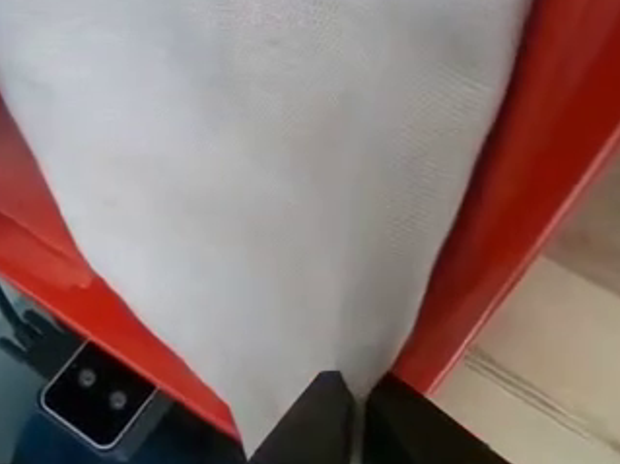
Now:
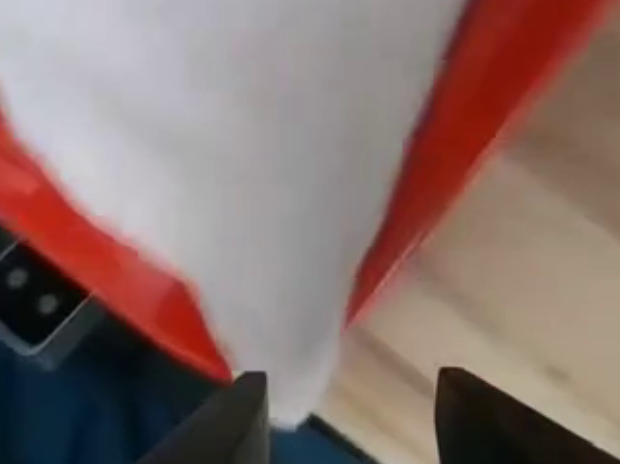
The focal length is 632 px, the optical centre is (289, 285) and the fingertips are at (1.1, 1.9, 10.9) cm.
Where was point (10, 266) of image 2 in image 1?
[79, 367]
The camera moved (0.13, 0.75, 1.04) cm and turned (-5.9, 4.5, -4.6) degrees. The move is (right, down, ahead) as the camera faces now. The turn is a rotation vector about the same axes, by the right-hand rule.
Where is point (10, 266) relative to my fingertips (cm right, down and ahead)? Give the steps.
Match in image 1: (79, 367)
Lens distortion: small
Corrected for the turn = (79, 367) rotated by (5.9, -4.5, 4.6) degrees = (20, 284)
Disparity in y = 284 − 266 = 18 px
Pixels from centre = 284 − 285 = -1 px
Depth = (focal length × move down − pixels from centre × move ahead) / disparity = (632 × 0.75 − (-1) × 1.04) / 18 = (474 − (-1.04)) / 18 = 475.04 / 18 = 26.4 cm
Right of the camera = (x − centre x) × depth / focal length = (10 − 289) × 26.4 / 632 = -11.7 cm
Down from the camera = (y − centre y) × depth / focal length = (266 − 285) × 26.4 / 632 = -0.8 cm
From the fingertips = (right, down, depth) − fingertips = (-11.7, -0.8, 26.4) − (1.1, 1.9, 10.9) = (-12.8, -2.7, 15.5) cm
Would closing now pinch that exact spot? no
